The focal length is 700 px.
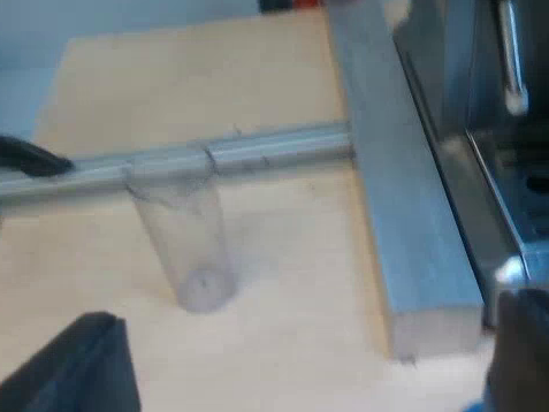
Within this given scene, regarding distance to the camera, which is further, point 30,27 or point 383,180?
point 30,27

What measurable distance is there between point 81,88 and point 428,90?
35.7 centimetres

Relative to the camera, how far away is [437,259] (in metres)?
0.40

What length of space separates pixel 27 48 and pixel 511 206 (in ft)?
3.64

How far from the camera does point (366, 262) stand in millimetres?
472

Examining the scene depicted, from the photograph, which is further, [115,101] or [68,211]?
[115,101]

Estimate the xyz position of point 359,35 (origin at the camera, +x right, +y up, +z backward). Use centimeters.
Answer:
(7.4, 14.8, -60.1)

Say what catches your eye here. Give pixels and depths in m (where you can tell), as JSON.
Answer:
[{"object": "metal rail", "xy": [393, 167], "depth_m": 0.465}, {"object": "clear measuring glass", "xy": [191, 242]}, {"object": "thinner bar", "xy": [140, 172], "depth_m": 0.412}]

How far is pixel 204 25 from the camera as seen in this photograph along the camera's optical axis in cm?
75.5

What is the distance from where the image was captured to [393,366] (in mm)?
409

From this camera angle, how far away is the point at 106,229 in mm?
532

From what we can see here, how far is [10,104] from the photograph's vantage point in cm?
125.6

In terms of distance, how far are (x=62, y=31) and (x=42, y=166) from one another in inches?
32.16

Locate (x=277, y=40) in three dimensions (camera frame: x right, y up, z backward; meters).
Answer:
(0.004, 0.169, -0.713)

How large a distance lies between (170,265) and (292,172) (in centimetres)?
15.9

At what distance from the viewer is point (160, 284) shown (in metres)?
0.48

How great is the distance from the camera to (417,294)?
1.259 feet

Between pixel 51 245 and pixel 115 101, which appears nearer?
pixel 51 245
